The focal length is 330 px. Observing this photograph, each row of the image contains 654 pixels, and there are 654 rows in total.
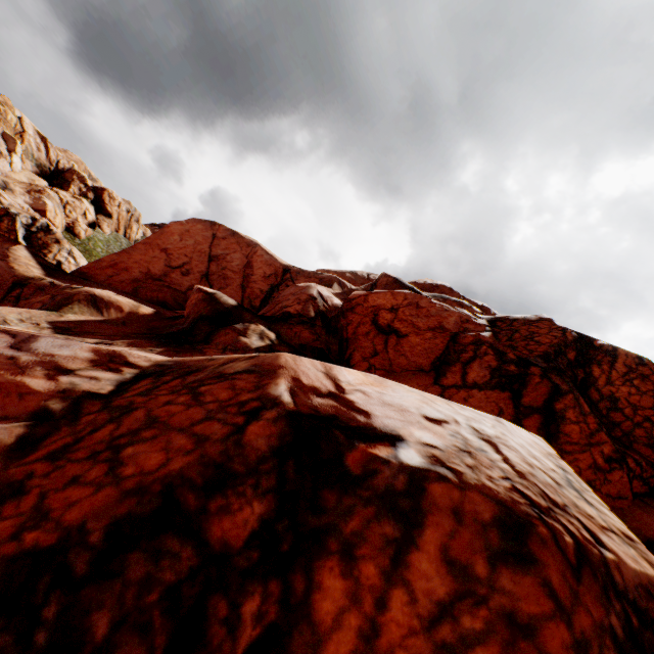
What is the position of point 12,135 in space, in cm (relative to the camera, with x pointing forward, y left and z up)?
(4181, 4018, 2450)

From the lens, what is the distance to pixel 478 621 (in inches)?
123

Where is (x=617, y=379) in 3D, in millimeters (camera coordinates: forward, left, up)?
(13789, -12259, -2219)

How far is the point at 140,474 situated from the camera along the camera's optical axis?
3.55 metres

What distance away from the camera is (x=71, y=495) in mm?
3480

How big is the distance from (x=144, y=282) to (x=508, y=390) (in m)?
26.2

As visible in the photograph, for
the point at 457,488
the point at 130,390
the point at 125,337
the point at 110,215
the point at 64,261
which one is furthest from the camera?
the point at 110,215

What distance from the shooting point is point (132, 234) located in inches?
2237

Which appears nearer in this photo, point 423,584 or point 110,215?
point 423,584

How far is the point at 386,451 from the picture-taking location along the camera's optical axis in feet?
13.2

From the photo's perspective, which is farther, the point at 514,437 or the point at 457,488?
the point at 514,437

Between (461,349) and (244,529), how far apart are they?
12.4 meters

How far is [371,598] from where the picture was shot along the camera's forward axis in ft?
10.9

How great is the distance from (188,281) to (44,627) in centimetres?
2661

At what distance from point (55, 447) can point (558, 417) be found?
14.6 meters

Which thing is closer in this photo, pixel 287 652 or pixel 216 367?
pixel 287 652

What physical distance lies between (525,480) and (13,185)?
51329mm

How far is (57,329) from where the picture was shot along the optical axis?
1255 cm

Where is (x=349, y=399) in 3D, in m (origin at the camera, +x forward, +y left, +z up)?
(5.34, -0.38, -1.18)

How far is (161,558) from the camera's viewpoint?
10.4 ft

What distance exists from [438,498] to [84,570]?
11.5ft

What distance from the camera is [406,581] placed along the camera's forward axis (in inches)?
132

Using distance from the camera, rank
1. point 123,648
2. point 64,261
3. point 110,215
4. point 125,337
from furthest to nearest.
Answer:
point 110,215 > point 64,261 > point 125,337 > point 123,648
